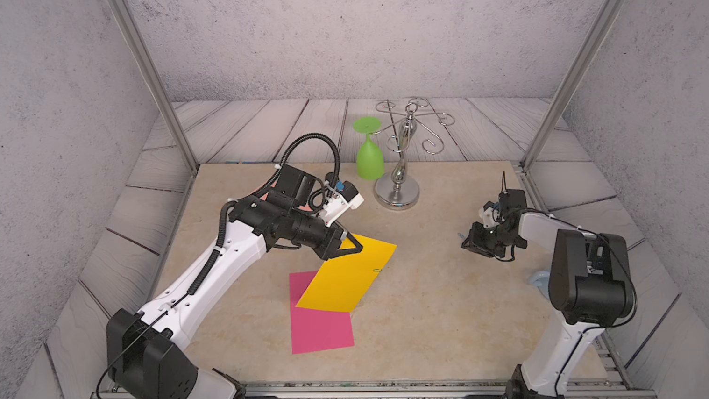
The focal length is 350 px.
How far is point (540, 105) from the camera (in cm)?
109.4
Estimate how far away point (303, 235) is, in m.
0.631
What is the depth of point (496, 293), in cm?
92.9
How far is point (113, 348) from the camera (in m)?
0.424
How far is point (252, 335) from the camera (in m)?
0.863
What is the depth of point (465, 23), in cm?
91.1
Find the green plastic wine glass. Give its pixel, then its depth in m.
(370, 166), 1.016 m
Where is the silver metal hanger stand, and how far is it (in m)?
(416, 112), 0.925 m
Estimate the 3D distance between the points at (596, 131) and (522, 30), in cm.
33.3
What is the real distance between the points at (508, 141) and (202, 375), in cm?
112.6
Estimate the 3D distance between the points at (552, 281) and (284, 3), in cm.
83.5
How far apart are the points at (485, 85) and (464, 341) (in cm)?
71.6
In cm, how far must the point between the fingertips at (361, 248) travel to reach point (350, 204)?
10.7
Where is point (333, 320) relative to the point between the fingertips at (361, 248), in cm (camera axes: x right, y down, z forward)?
-6.1, 20.8, 17.1
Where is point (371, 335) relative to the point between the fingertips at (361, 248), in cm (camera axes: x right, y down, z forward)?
3.1, 23.6, 14.4
